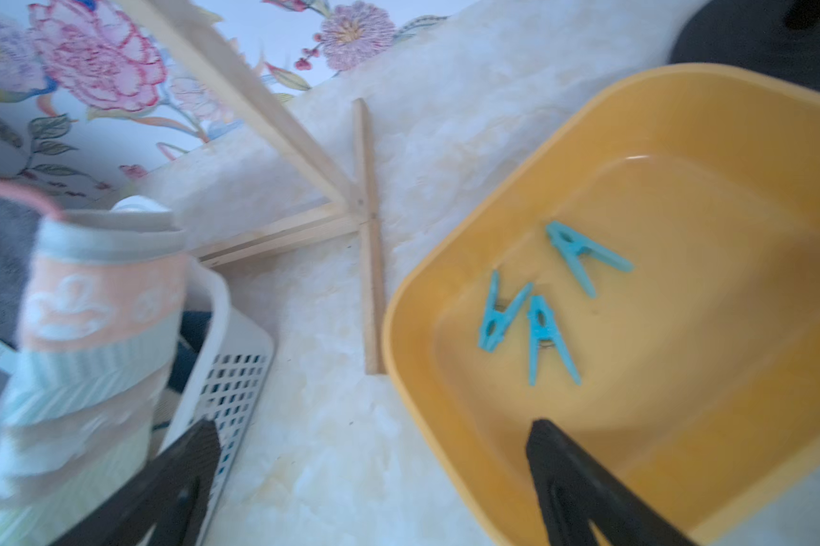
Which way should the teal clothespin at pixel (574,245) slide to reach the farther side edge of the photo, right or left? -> Left
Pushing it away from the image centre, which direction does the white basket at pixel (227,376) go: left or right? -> Left
